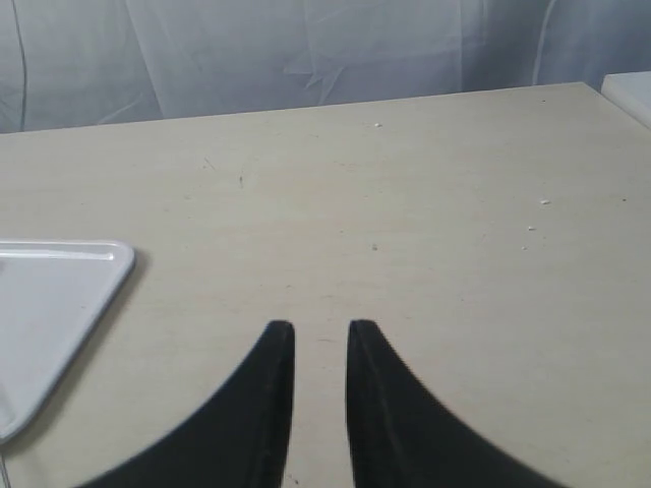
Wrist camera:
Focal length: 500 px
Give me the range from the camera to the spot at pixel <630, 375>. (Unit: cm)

Its depth is about 29.5 centimetres.

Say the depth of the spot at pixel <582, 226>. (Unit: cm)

Maybe 41.3 centimetres.

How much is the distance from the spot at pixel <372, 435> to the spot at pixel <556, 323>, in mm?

Just about 290 millimetres.

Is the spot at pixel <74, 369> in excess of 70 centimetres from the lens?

no

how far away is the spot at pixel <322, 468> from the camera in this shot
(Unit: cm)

26.4 centimetres or so.

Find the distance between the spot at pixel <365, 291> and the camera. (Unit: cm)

37.0 centimetres from the camera.

